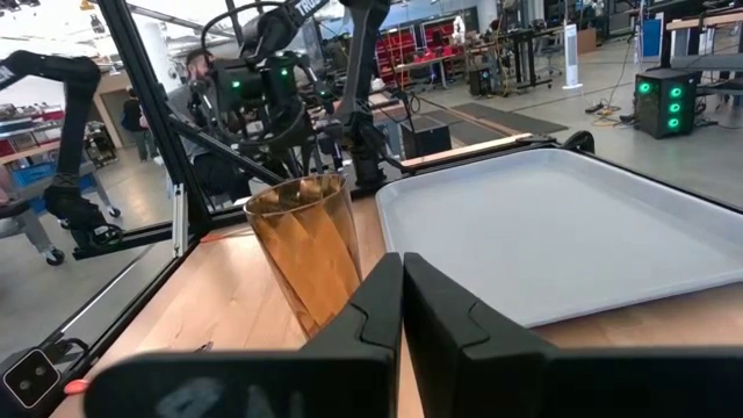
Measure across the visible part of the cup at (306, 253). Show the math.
Real span ≈ 7.0 cm
Edge pixels: (276, 269), (354, 230)
Apparent span = √((354 − 276)² + (269 − 230)²) = 87 px
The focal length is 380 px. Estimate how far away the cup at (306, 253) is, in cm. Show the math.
Distance = focal length × real span / apparent span = 380 × 7.0 / 87 = 30.6 cm
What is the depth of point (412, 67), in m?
5.235
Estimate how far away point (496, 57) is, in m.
5.082
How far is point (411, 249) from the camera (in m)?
0.514
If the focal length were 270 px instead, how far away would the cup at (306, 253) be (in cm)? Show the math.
Distance = focal length × real span / apparent span = 270 × 7.0 / 87 = 21.7 cm
